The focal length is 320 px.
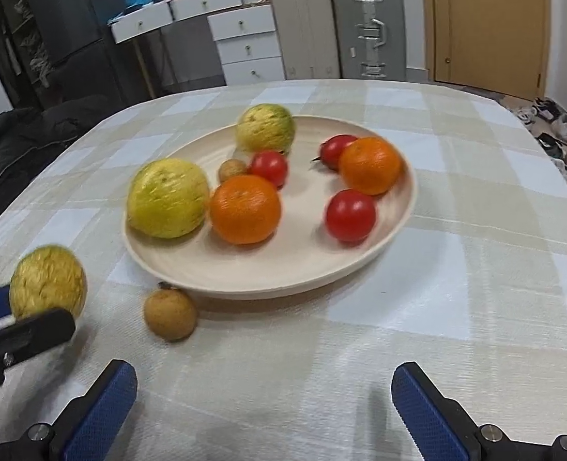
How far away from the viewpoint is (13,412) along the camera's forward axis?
11.9 centimetres

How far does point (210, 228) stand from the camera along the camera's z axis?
0.693 ft

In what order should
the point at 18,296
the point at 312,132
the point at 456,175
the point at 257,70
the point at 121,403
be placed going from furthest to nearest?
the point at 257,70 → the point at 312,132 → the point at 456,175 → the point at 18,296 → the point at 121,403

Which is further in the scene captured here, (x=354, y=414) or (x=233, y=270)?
(x=233, y=270)

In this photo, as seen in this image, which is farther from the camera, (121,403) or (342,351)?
(342,351)

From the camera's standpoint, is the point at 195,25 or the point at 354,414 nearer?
the point at 354,414

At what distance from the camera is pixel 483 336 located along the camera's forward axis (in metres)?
0.131

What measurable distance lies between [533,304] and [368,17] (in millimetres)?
1604

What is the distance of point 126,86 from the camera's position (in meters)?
1.776

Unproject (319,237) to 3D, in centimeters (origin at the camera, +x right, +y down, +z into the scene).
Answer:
(2.2, 0.4, 19.1)

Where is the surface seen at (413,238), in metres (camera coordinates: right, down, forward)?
(0.081, 0.003, 0.185)

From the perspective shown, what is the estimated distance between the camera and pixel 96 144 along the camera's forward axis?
425mm

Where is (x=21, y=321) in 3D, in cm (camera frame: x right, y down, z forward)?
(-11.6, 3.6, 10.1)

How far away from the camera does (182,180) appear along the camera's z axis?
18.2cm

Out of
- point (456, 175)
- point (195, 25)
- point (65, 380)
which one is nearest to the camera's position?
point (65, 380)

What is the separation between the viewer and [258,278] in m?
0.174

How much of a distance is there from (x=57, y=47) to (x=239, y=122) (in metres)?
2.351

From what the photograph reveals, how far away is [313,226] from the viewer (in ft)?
0.653

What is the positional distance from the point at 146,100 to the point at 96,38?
24.32 inches

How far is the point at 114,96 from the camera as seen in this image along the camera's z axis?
5.823ft

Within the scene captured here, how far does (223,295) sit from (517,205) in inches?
8.90

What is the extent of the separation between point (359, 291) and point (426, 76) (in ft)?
7.297

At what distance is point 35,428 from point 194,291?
0.096 m
